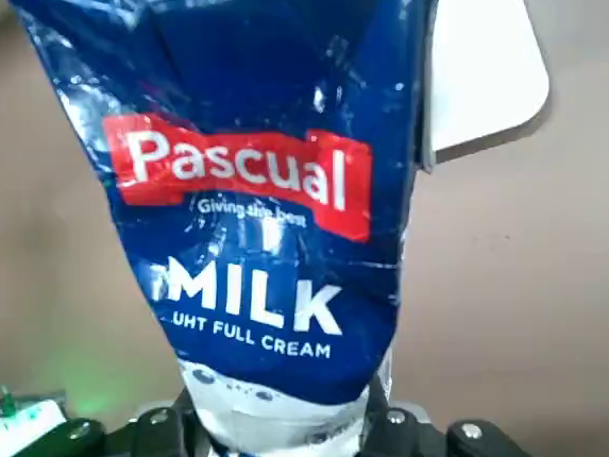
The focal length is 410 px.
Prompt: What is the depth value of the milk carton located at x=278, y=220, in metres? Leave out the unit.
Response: 0.084

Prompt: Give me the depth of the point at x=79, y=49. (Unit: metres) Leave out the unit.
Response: 0.075

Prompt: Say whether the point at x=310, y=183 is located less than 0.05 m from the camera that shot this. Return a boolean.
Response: false

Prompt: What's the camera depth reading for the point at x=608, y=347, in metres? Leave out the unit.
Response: 0.328

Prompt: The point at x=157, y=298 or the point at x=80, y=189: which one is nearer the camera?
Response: point at x=157, y=298

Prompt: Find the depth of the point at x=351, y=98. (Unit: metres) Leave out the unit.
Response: 0.071

